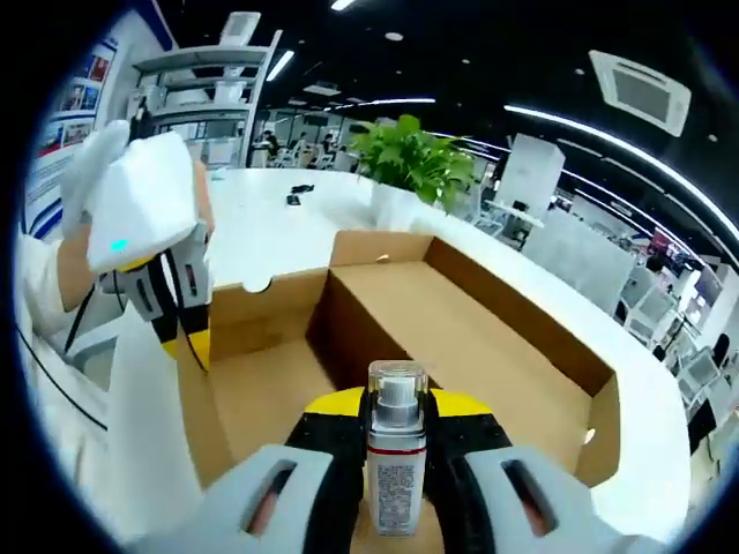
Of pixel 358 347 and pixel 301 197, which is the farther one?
pixel 301 197

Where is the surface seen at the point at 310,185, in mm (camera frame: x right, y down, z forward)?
(-371, -453, 1038)

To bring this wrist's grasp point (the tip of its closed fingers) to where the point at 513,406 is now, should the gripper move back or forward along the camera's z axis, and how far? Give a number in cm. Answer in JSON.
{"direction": "forward", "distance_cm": 3.4}

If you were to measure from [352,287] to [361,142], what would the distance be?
566 mm

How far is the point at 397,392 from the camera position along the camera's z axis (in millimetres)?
97

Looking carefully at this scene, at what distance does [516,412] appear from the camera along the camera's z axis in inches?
6.15

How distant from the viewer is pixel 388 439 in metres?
0.089

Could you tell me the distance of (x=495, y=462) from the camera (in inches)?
1.98

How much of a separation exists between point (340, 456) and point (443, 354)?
150mm

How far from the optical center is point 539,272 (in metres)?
0.958

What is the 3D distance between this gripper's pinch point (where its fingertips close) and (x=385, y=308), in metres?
0.103

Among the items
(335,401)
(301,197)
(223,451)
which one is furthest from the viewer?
(301,197)

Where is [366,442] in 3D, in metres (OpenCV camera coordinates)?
(-0.010, 0.071, 0.090)

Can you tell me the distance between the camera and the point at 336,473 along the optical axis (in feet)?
0.177

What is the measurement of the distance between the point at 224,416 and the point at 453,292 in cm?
28.7

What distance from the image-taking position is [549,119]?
2424 millimetres

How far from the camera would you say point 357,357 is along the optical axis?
0.231 meters

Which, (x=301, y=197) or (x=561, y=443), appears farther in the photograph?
(x=301, y=197)

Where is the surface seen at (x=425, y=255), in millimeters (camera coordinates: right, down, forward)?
(51, -36, 339)

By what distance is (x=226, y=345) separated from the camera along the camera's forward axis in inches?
7.93

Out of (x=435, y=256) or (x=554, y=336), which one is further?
(x=435, y=256)

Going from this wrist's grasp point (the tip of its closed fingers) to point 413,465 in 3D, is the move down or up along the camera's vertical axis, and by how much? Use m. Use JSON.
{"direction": "down", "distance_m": 0.028}

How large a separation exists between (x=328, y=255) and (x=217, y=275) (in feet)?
0.746

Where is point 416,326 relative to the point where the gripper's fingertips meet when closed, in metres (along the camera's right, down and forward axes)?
(0.014, -0.015, 0.091)

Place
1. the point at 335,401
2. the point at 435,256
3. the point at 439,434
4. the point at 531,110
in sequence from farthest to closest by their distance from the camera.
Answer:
1. the point at 531,110
2. the point at 435,256
3. the point at 335,401
4. the point at 439,434

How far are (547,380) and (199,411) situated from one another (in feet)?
1.127

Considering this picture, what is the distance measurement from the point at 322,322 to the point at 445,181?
1.694 feet
